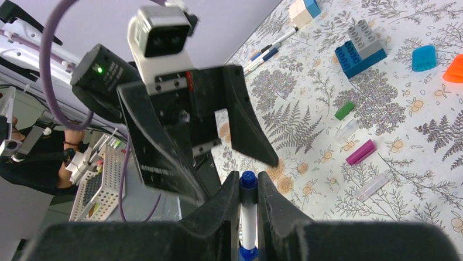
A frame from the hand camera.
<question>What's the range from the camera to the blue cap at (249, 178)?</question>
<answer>12.6 cm</answer>
